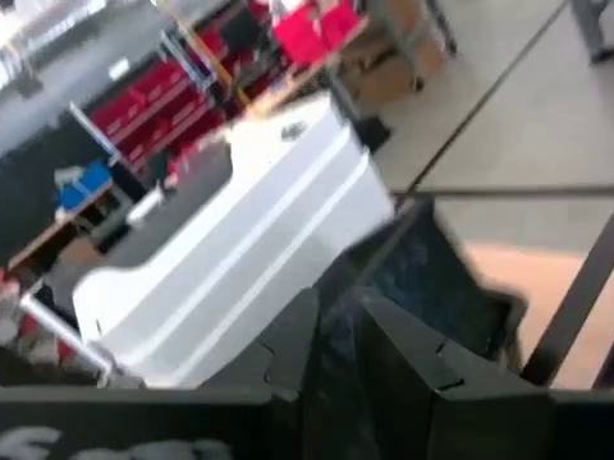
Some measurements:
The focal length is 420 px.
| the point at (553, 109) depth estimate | 215 cm |
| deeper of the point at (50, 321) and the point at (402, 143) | the point at (402, 143) |
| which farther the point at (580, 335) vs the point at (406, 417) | the point at (580, 335) |
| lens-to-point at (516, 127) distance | 223 cm |
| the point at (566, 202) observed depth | 163 cm |
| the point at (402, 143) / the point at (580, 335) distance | 281 cm |
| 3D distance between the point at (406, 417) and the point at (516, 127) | 249 cm |
